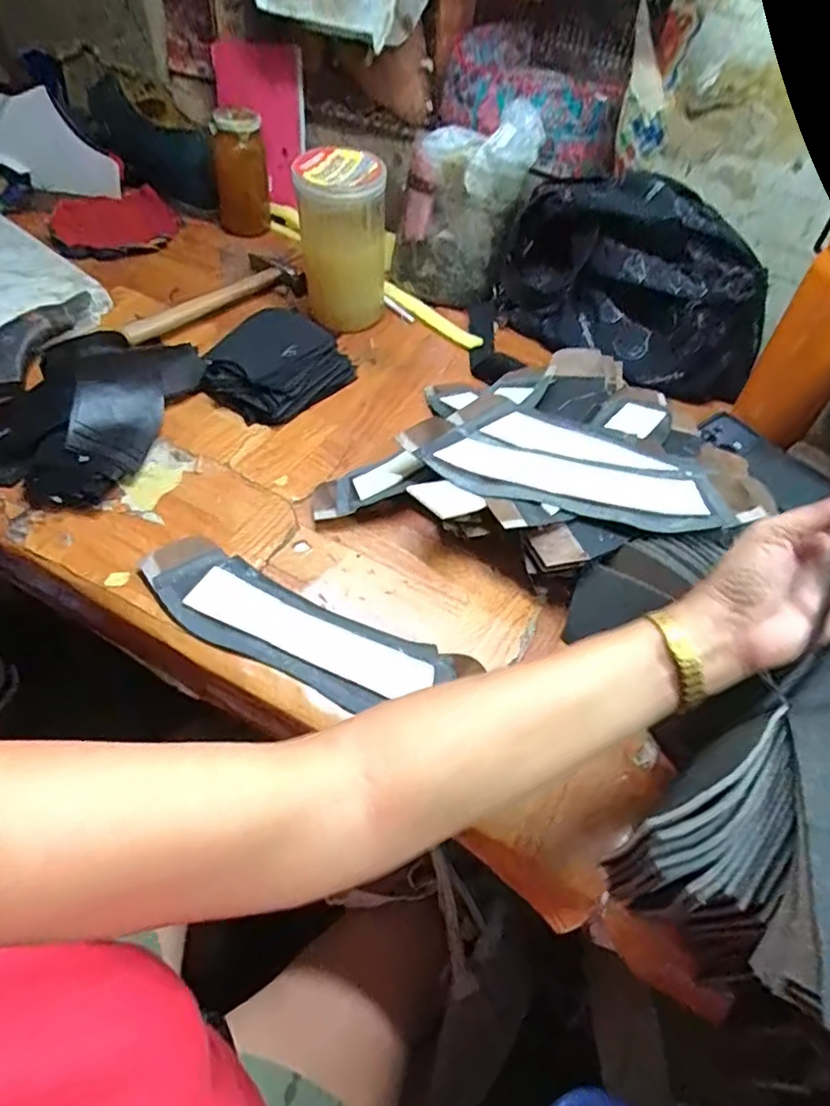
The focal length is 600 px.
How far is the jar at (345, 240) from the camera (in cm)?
68.2
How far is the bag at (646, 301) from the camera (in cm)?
68.1
